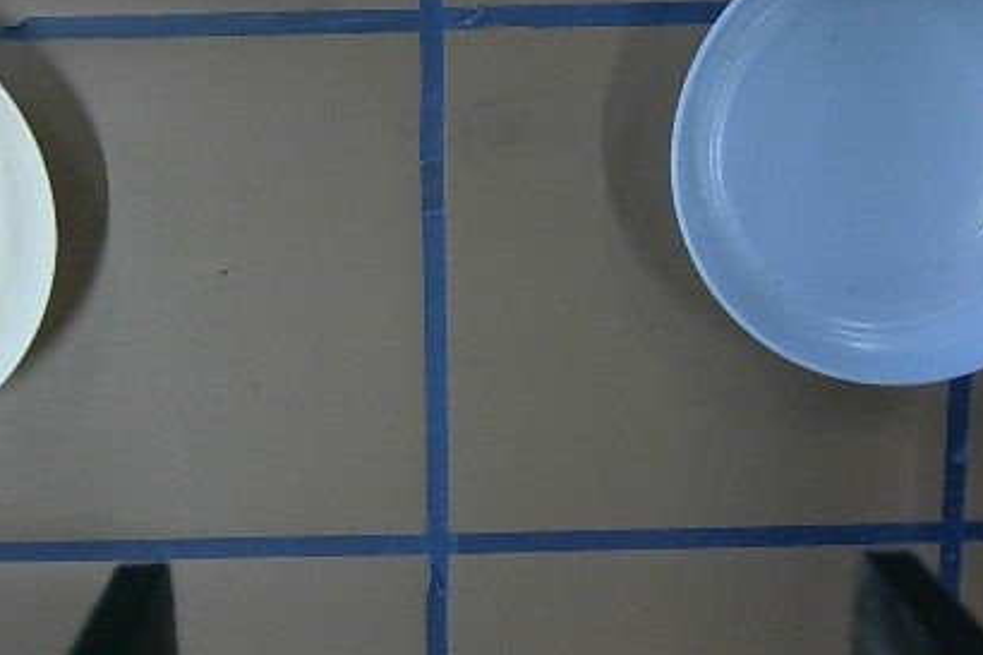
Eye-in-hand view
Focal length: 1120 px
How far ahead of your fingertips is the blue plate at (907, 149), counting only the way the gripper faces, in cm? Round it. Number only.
34

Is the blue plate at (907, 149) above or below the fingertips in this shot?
above

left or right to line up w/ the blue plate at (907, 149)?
right

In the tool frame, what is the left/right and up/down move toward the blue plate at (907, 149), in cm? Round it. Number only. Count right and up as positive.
20, 3

